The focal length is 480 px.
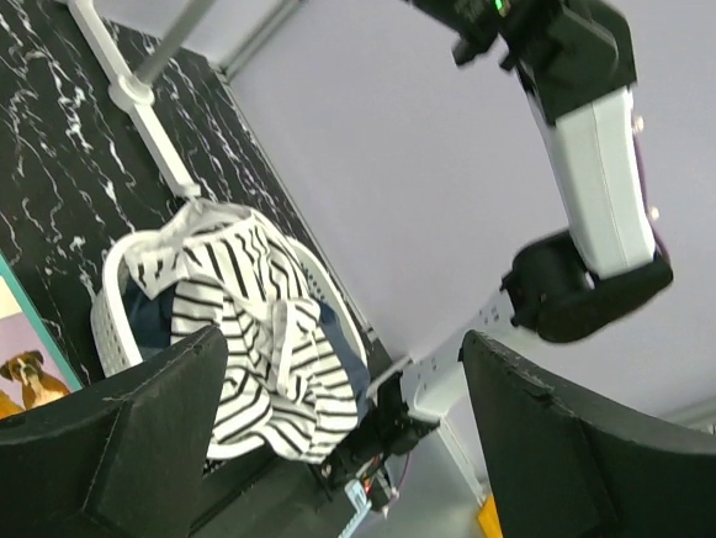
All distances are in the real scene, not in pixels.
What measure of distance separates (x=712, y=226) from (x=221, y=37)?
95.1cm

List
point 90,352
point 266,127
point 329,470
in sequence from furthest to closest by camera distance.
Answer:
point 266,127 > point 329,470 > point 90,352

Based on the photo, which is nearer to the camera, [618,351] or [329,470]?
[329,470]

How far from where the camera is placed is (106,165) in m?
0.615

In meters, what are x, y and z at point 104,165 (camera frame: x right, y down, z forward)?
(-0.327, -0.133, 0.611)

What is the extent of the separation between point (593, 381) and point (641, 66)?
520 millimetres

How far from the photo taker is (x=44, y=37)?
64.9 cm

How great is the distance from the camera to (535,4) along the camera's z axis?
0.912 feet

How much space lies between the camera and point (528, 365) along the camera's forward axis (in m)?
0.108

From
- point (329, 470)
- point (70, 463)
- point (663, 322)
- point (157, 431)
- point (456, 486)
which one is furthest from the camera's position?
point (456, 486)

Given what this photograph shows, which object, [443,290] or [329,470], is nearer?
[329,470]

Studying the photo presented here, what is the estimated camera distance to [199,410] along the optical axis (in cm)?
11.4

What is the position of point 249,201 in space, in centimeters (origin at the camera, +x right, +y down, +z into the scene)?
(-18.8, -11.6, 82.9)

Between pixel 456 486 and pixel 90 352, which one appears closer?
pixel 90 352

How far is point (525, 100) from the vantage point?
0.820 m

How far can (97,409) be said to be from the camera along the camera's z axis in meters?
0.077

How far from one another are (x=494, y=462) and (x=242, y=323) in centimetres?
40.2

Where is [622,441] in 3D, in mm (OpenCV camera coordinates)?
(35, 23, 64)

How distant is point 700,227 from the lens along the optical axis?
0.737 meters

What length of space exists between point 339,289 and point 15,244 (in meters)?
0.546

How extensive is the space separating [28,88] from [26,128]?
0.073 meters

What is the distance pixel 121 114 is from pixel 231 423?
49.3cm

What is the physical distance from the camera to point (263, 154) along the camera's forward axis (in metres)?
0.989
